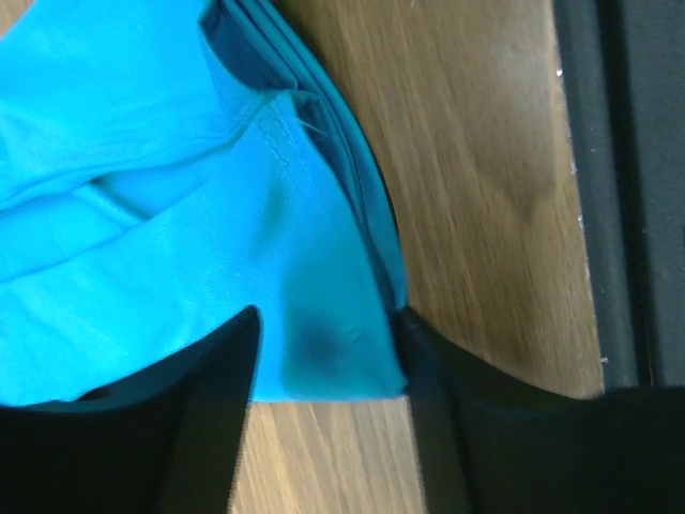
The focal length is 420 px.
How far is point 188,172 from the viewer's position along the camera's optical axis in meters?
0.183

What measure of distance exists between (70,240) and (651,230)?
0.930ft

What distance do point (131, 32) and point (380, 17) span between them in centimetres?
11.6

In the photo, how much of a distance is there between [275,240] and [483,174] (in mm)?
76

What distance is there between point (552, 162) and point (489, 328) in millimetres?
56

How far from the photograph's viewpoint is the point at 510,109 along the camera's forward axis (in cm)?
12.5

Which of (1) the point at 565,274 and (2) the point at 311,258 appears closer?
(1) the point at 565,274

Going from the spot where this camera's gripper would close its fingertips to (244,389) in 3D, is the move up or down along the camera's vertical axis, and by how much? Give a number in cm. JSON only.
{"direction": "down", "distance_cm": 2.0}

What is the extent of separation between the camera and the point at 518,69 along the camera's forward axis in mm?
122

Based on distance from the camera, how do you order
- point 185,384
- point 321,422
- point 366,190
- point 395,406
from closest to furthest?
point 185,384 → point 366,190 → point 395,406 → point 321,422

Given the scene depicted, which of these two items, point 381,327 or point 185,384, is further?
point 381,327

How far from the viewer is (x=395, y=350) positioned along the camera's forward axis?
0.149 metres

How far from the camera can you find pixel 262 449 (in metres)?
0.210

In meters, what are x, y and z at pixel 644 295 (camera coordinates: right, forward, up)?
(0.085, 0.118, -0.009)

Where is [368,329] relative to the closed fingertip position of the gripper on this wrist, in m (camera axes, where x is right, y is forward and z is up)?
(0.015, 0.000, -0.005)

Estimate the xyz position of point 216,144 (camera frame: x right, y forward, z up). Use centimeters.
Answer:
(-5.1, 16.5, 4.7)

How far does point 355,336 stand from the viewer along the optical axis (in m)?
0.152

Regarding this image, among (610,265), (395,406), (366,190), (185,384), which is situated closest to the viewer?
(185,384)

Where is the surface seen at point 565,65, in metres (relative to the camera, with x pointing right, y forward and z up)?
(0.062, 0.116, 0.055)

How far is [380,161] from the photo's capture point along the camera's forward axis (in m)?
0.149

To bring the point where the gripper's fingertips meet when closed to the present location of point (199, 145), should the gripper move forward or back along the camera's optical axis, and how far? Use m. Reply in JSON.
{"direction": "forward", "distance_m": 0.021}

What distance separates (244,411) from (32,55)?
0.702ft

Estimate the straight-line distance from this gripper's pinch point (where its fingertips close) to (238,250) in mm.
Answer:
46

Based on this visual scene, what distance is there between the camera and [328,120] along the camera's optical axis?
0.142m

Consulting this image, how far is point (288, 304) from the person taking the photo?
0.162 metres

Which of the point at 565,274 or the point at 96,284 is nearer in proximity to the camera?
the point at 565,274

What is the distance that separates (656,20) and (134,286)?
0.231m
